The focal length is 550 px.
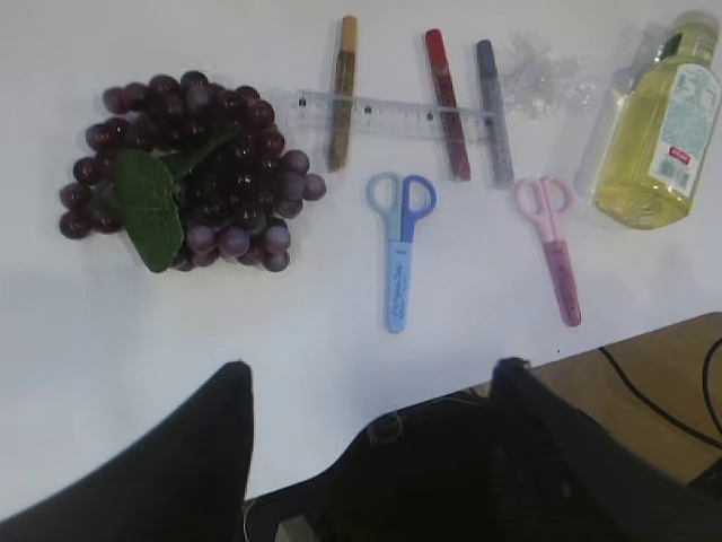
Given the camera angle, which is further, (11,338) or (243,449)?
(11,338)

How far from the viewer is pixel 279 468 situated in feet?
1.20

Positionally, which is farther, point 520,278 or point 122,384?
point 520,278

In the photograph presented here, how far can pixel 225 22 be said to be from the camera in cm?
42.4

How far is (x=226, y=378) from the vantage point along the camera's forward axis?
10.7 centimetres

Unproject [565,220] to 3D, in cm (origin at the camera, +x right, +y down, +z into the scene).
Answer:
(16.8, -2.6, 46.0)

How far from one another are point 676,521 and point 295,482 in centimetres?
33.5

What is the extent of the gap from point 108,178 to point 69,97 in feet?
0.25

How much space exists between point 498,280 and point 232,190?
214 millimetres

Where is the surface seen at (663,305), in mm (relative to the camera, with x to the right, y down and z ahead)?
(251, 44, 466)

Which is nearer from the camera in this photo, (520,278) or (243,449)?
(243,449)

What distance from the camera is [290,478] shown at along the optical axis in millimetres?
367

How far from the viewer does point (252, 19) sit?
0.43 metres

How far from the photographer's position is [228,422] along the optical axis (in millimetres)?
99

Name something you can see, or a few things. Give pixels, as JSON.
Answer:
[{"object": "clear ruler", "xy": [389, 113]}]

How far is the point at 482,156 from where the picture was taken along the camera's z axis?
0.45 m

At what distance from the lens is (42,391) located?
0.34 m

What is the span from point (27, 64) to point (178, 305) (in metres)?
0.19
